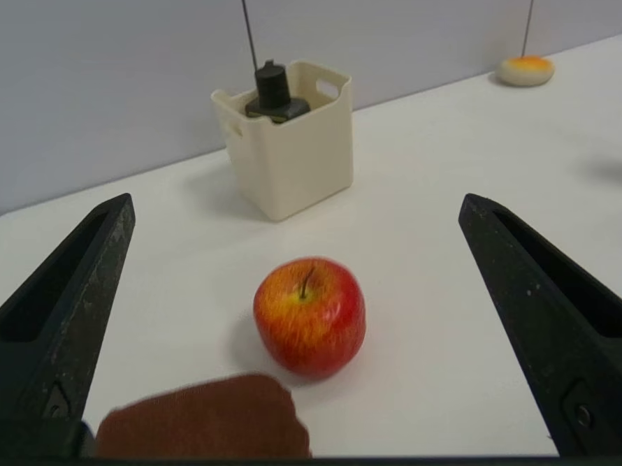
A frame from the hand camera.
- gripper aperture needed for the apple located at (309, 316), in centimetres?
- 7.4 centimetres
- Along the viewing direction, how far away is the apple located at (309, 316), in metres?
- 0.290 metres
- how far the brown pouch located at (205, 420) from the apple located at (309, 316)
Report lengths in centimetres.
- 9.0 centimetres
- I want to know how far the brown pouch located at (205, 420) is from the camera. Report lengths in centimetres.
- 24.6 centimetres
